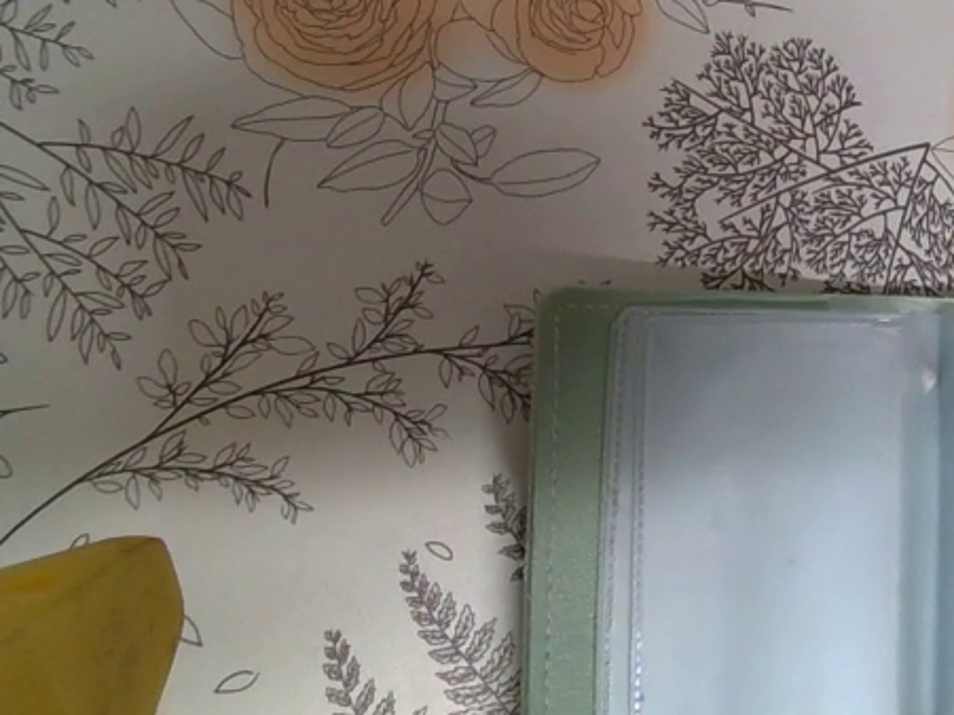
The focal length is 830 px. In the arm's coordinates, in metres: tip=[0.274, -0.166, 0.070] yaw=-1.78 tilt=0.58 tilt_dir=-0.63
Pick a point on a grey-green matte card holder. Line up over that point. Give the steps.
Grey-green matte card holder: pixel (777, 487)
Spot straight below the gripper: (502, 482)
Error right in the picture ≈ 0.054 m
Error up in the picture ≈ -0.004 m
Picture right, in the arm's axes = (cos(yaw), sin(yaw)) = (cos(-1.78), sin(-1.78)) = (-0.208, -0.978)
Picture up, in the arm's axes = (-sin(yaw), cos(yaw)) = (0.978, -0.208)
Move = error right × picture right + error up × picture up = 0.054 × (-0.208, -0.978) + (-0.004) × (0.978, -0.208) = (-0.015, -0.052) m
New position = tip + move = (0.274, -0.166) + (-0.015, -0.052) = (0.259, -0.218) m
Length of the move = √((-0.015)² + (-0.052)²) = 0.054 m
Lined up already (within 0.02 m)? 0.054 ≥ 0.02, so no
